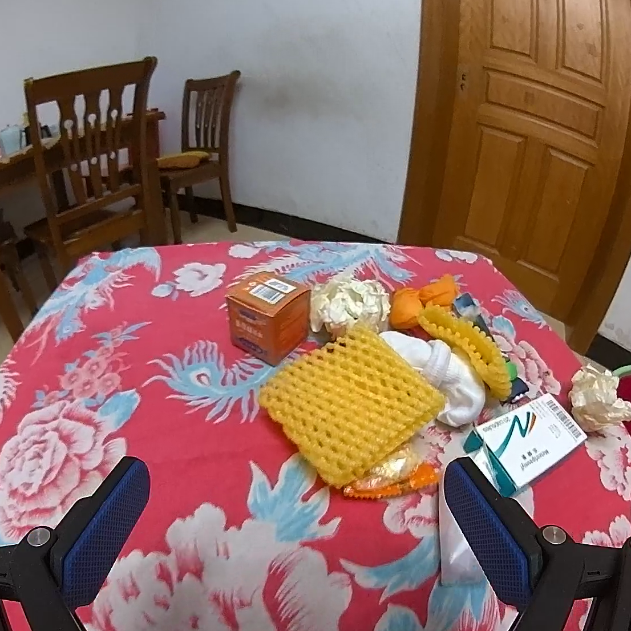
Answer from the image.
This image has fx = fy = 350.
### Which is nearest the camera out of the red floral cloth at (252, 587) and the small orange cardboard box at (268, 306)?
the red floral cloth

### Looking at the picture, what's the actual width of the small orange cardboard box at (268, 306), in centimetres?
5.9cm

